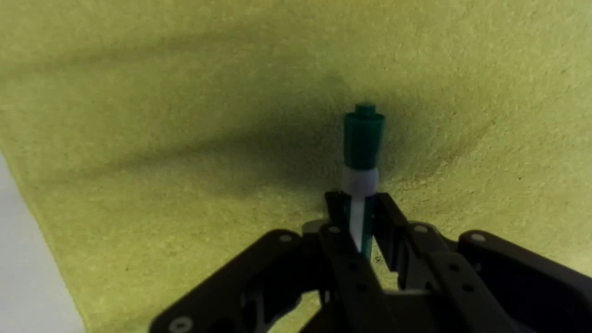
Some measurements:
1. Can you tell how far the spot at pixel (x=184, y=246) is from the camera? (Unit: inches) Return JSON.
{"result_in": 7.1}
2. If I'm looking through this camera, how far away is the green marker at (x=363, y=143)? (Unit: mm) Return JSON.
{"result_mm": 153}
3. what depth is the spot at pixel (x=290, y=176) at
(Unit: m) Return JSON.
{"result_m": 0.179}
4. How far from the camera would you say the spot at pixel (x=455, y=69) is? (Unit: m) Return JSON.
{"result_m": 0.179}
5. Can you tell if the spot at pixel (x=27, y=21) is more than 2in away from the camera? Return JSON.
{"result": true}
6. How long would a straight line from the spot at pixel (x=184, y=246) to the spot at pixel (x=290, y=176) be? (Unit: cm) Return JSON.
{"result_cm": 6.7}
